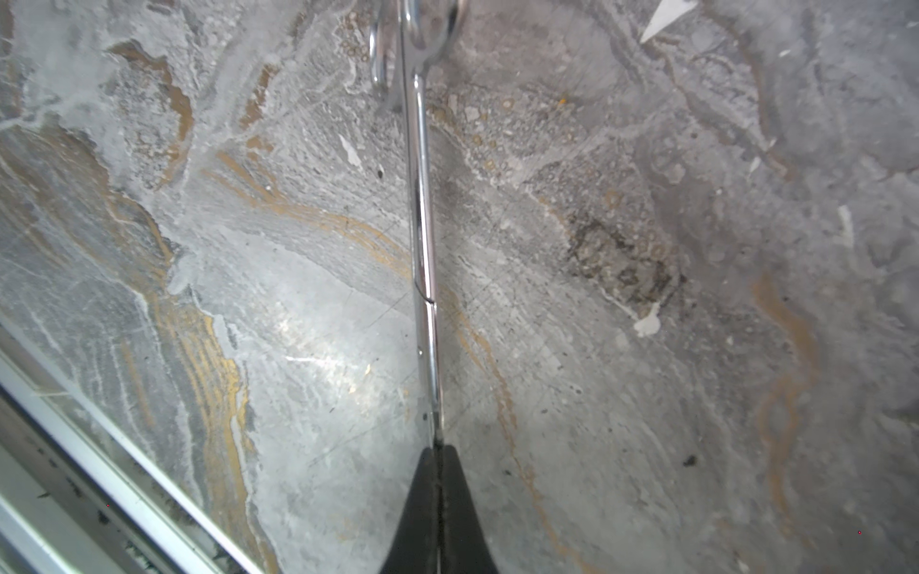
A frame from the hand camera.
Robot self-check: advance 2.5 centimetres in gripper direction; still short of the small steel scissors at (422, 223)?
[A] Yes
[B] No
[A] Yes
Find the gripper displacement, left-right and up-down in the camera view, that aligns it with the small steel scissors at (422, 223).
[A] left 0.3 centimetres / down 5.5 centimetres
[B] left 0.3 centimetres / up 5.5 centimetres
[B] left 0.3 centimetres / up 5.5 centimetres
